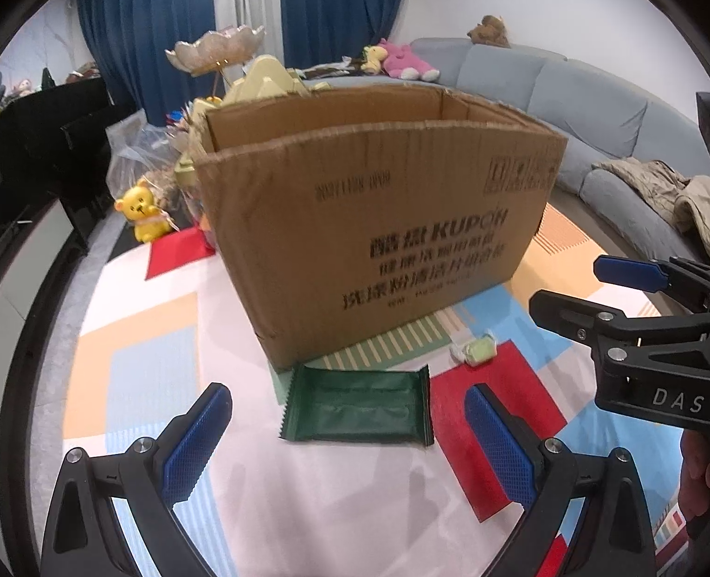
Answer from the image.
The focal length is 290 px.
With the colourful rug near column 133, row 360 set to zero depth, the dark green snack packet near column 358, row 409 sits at -3.0 centimeters.
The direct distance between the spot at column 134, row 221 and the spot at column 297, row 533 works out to 39.8 centimeters.
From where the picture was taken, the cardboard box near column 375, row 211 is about 12.5 centimeters away.
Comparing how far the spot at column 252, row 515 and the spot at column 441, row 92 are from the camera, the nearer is the spot at column 252, row 515.
